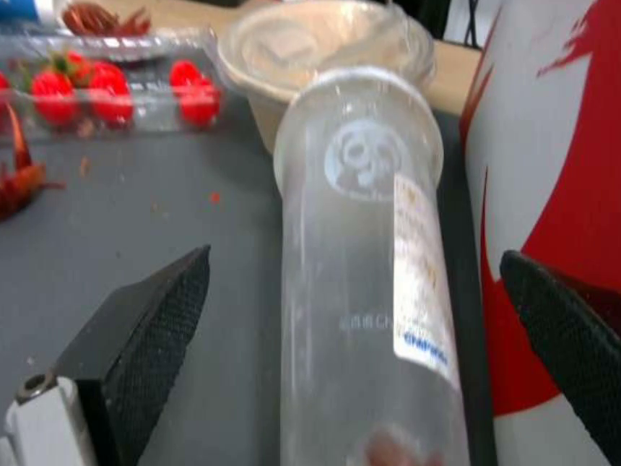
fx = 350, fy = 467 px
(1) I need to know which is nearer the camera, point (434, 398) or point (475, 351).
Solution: point (434, 398)
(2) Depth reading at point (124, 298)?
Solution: 9.0 cm
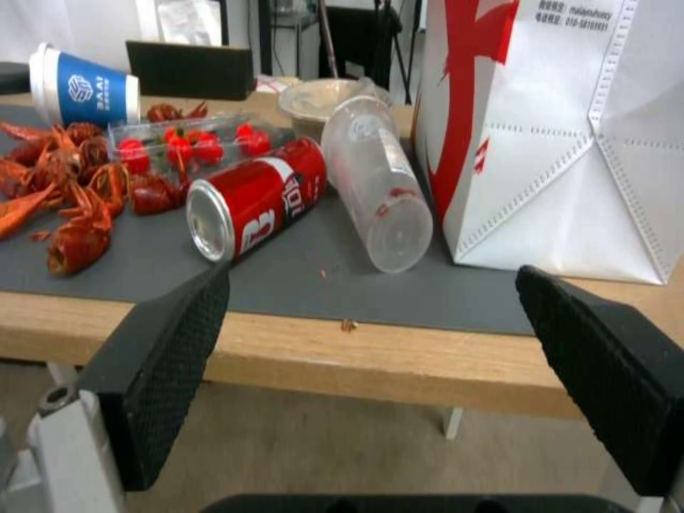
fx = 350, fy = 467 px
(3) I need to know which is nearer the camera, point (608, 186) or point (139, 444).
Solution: point (139, 444)
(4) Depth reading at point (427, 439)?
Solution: 113.9 cm
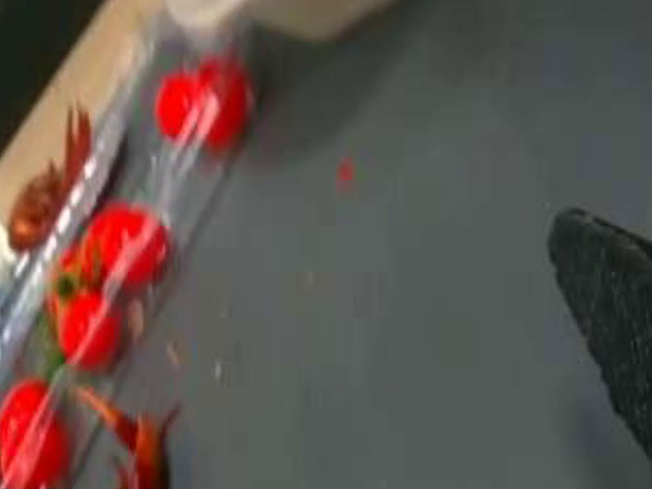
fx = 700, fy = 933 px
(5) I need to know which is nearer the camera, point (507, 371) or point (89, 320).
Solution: point (507, 371)
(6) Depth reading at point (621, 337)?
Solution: 11.6 cm
